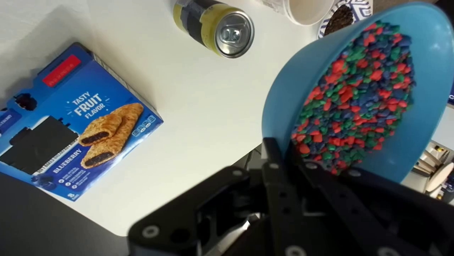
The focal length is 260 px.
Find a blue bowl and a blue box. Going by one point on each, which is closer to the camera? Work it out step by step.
Blue bowl: pixel (424, 23), depth ≈ 16.2 cm
Blue box: pixel (78, 120), depth ≈ 36.3 cm
Comparison: 16.2 < 36.3
Answer: blue bowl
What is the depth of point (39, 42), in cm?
33.3
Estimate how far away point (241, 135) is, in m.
0.596
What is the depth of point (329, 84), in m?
0.184
